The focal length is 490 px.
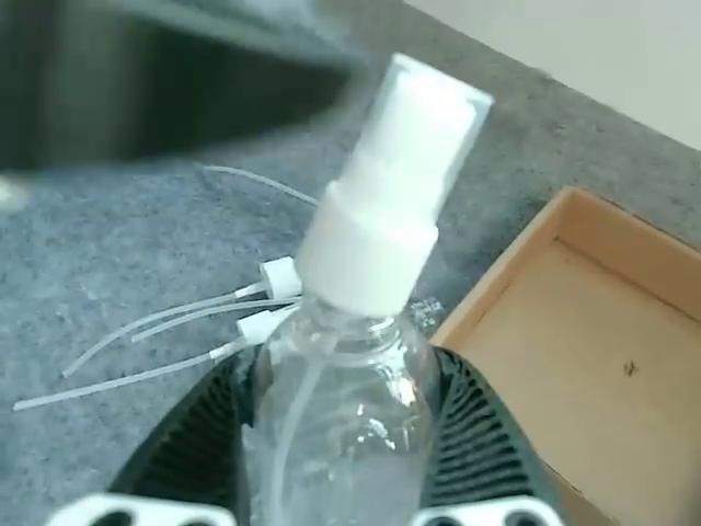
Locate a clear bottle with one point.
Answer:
(334, 449)

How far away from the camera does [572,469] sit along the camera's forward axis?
9.17 inches

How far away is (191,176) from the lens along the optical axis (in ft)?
1.093

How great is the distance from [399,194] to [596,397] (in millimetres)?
226

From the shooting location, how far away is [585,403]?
25.3 cm

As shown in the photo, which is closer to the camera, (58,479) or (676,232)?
(58,479)

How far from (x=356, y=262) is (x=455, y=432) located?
0.129ft

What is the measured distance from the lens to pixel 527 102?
412 mm

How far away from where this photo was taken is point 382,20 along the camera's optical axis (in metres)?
0.477

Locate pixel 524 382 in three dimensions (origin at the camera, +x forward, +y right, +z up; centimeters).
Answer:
(25.8, 8.4, -6.2)

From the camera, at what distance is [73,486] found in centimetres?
21.3

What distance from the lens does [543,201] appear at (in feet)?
1.126

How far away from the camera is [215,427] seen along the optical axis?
0.091m

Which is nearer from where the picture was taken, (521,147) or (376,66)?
(521,147)

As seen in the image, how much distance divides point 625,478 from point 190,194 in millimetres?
292

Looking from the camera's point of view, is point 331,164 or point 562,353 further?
point 331,164

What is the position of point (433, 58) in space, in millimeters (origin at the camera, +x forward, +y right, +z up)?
(441, 62, 182)

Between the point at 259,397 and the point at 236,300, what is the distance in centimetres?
17.9
